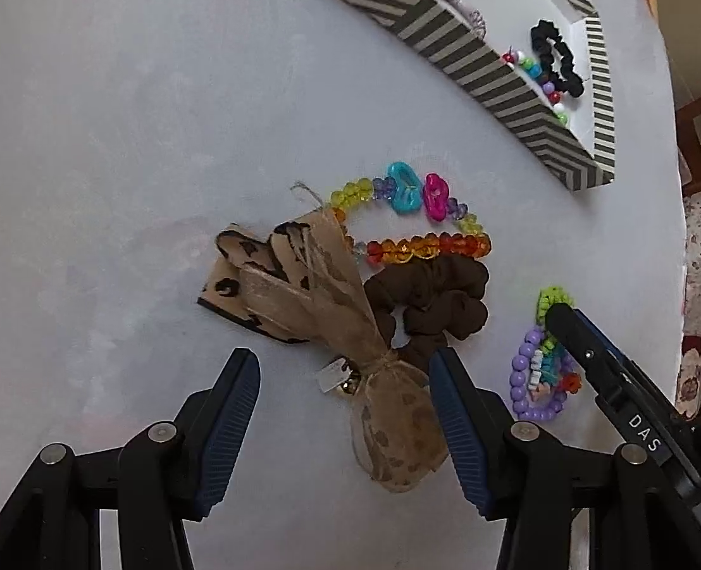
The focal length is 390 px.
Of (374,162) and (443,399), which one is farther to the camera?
(374,162)

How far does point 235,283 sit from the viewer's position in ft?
0.438

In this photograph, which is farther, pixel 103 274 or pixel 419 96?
pixel 419 96

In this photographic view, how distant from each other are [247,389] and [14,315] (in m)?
0.090

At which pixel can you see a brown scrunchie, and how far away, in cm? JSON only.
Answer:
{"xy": [438, 300], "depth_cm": 16.4}

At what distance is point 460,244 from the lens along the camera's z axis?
17.0cm

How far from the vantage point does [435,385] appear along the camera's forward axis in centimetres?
11.6

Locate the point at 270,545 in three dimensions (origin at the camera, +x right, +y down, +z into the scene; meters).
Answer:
(-0.035, 0.117, 0.144)

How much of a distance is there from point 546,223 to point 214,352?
0.216 meters

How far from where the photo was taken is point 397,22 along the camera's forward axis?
167 mm

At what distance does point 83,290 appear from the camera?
4.44 inches

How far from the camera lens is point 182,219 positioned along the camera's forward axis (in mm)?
130

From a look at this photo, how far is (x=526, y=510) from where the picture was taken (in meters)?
0.056

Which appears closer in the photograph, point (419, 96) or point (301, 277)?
point (301, 277)

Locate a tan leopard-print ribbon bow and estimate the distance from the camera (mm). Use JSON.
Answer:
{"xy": [321, 300], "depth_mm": 123}

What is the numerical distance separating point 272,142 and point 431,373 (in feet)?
0.348

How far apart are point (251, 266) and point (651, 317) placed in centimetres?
45.2

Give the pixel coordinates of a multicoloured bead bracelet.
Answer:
(409, 218)

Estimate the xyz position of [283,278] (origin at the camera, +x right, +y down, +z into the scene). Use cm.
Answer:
(-2.1, -0.2, 12.1)

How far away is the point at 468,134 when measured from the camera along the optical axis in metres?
0.200
